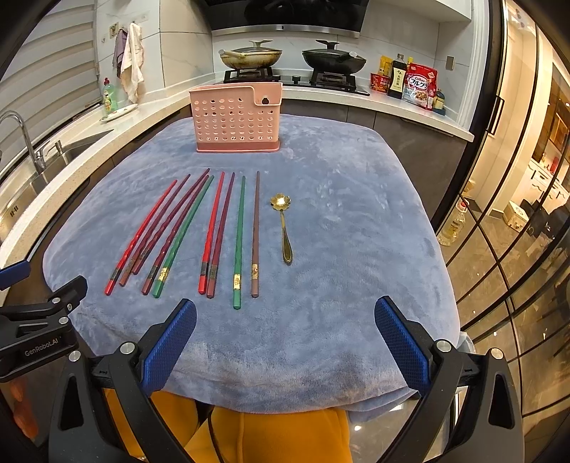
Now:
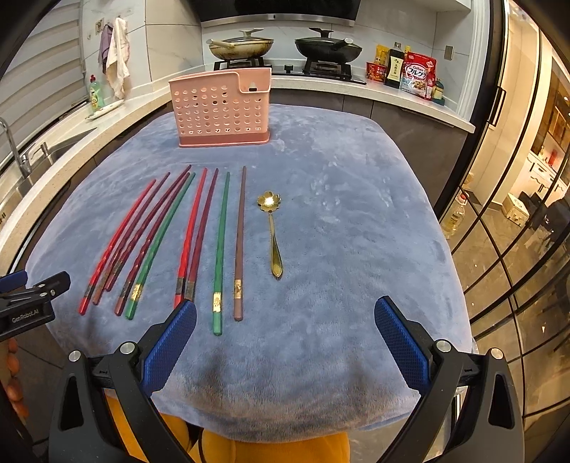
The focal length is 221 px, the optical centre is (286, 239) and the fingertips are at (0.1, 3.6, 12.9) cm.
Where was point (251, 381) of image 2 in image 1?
[265, 347]
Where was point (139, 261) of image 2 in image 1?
[165, 249]
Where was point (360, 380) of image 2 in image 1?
[357, 349]
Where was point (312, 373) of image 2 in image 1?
[317, 341]
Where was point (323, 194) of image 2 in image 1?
[327, 197]
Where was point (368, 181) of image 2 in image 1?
[367, 187]
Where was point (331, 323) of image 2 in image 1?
[332, 301]
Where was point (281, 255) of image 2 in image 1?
[291, 246]
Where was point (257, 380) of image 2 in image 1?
[270, 347]
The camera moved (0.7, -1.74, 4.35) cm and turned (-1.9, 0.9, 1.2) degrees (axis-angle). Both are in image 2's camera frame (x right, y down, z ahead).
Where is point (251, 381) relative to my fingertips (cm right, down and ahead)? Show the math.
Same point in image 1: (265, 347)
Lens distortion: too large to triangulate
Depth ~ 14.8 cm
Right of the camera ~ -2.8 cm
Down from the camera ~ 11.3 cm
From the fingertips = (right, down, depth) - fingertips = (-2.8, 11.3, 14.8) - (0.1, 3.6, 12.9) = (-2.9, 7.7, 1.9) cm
Between the fingers? no
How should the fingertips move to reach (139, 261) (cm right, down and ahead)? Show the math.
Same point in image 1: (165, 249)
Lens distortion: too large to triangulate
Depth ~ 21.0 cm
Right of the camera ~ -16.8 cm
Down from the camera ~ 2.5 cm
From the fingertips = (right, down, depth) - fingertips = (-16.8, 2.5, 21.0) - (0.1, 3.6, 12.9) = (-16.9, -1.1, 8.1) cm
Between the fingers? no
